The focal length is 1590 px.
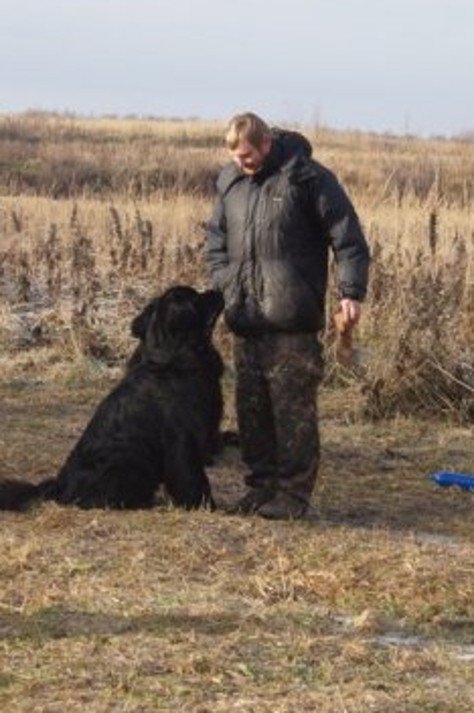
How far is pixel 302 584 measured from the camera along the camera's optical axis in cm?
634

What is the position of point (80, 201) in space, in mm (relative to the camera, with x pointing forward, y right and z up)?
(23539, -2336, 2306)

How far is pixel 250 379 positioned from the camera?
25.4ft

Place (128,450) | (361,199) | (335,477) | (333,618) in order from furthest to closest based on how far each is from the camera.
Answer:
(361,199) → (335,477) → (128,450) → (333,618)

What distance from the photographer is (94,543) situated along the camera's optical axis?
701 centimetres

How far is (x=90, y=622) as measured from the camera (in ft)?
19.1

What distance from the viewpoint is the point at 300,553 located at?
6.89 m

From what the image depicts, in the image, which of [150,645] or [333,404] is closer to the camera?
[150,645]

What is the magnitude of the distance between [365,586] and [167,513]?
151 centimetres

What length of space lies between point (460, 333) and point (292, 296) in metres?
4.57

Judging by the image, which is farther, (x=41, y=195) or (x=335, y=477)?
(x=41, y=195)

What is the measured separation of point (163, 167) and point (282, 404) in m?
26.7

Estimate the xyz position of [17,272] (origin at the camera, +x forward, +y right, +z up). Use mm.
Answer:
(15533, -2159, 825)

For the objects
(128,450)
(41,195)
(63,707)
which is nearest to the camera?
(63,707)

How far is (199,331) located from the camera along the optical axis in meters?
7.82

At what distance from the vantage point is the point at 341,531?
7458 millimetres

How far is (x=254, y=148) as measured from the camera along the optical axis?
7308 mm

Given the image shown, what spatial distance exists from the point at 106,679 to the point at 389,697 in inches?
35.9

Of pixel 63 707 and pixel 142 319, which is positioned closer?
pixel 63 707

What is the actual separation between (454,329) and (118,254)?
4838 millimetres

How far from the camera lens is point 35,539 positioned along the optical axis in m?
7.02

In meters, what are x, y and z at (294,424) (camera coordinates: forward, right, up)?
(7.61, 0.27, -0.32)

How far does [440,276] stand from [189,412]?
4.72 metres
